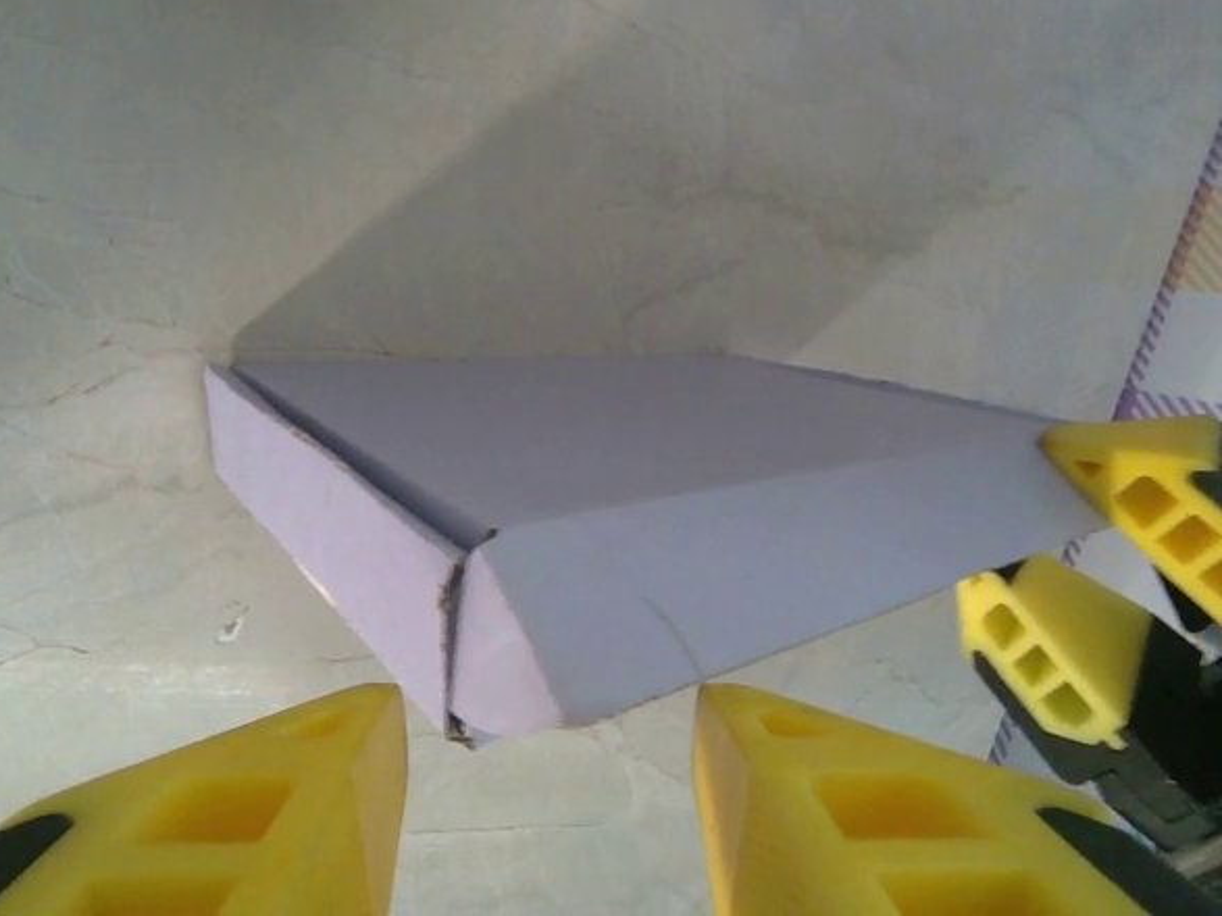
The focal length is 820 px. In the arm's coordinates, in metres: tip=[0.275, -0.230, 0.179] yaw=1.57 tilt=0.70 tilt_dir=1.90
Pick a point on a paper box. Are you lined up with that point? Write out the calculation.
Paper box: pixel (567, 540)
Going straight down, the gripper lands at: (485, 679)
Error right in the picture ≈ 0.017 m
Error up in the picture ≈ 0.013 m
Picture right, in the arm's axes = (cos(yaw), sin(yaw)) = (cos(1.57), sin(1.57)) = (0.001, 1.000)
Picture up, in the arm's axes = (-sin(yaw), cos(yaw)) = (-1.000, 0.001)
Move = error right · picture right + error up · picture up = 0.017 · (0.001, 1.000) + 0.013 · (-1.000, 0.001) = (-0.013, 0.017) m
Target = tip + move = (0.275, -0.230) + (-0.013, 0.017) = (0.262, -0.213) m
Length of the move = √((-0.013)² + 0.017²) = 0.021 m
Lined up (within 0.02 m)? 0.021 ≥ 0.02, so no
